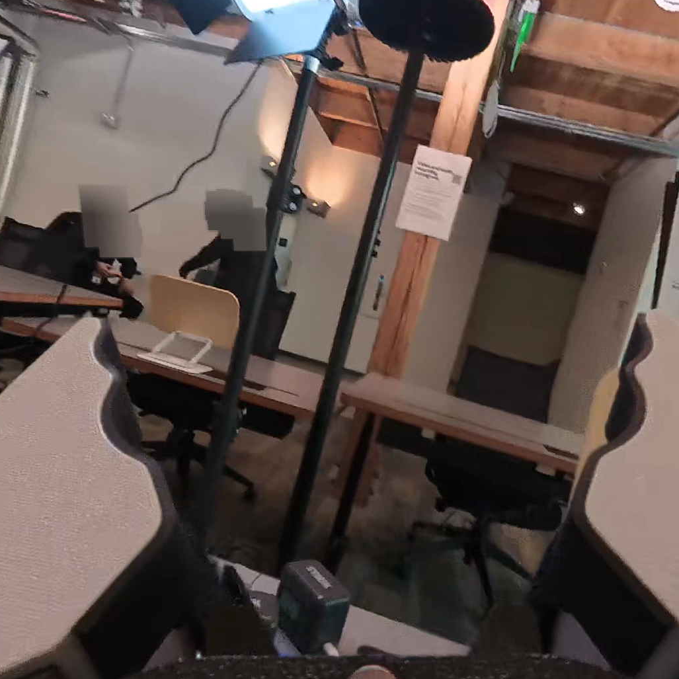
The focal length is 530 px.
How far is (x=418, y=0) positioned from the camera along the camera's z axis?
1429mm

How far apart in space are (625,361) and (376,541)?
2.567m

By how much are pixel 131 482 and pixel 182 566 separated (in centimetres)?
1.4

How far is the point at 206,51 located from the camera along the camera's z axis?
16.117 feet

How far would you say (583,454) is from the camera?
0.505 meters

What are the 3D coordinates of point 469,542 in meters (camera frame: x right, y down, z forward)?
(0.564, 0.862, 2.251)

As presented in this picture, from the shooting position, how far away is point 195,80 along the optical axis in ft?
16.347

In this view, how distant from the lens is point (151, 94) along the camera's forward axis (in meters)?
5.072

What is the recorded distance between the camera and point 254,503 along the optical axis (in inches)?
101.75

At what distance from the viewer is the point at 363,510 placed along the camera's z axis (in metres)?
2.804

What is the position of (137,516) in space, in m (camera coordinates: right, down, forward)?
(-0.027, 0.024, 0.075)

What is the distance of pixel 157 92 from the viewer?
505.8 cm

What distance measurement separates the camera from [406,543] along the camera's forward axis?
2.549m

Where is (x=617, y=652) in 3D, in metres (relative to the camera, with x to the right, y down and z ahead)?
(0.035, 0.039, 0.066)
